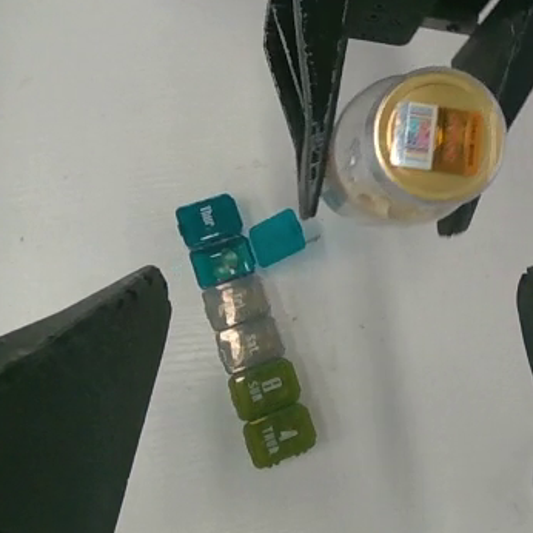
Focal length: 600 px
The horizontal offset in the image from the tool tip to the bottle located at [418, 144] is 0.020 metres right.
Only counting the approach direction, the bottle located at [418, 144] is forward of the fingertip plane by 0.038 metres.
